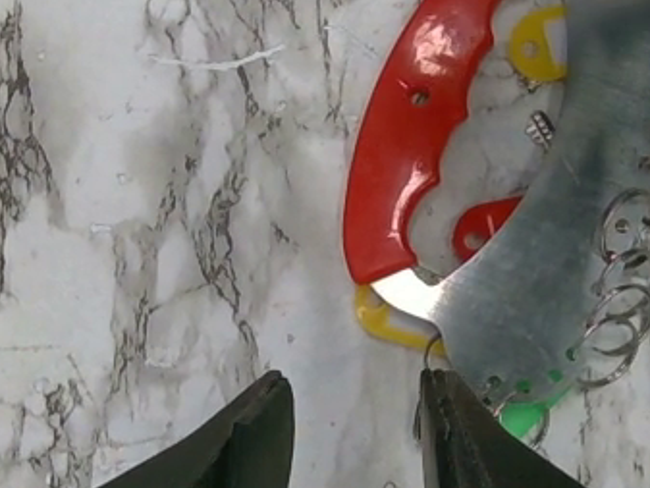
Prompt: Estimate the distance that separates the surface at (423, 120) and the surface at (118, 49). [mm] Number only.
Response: 100

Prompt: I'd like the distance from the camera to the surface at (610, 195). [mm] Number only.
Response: 226

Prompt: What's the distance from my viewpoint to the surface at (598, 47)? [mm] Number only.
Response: 232

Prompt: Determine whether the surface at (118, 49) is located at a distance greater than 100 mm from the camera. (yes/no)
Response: Yes.

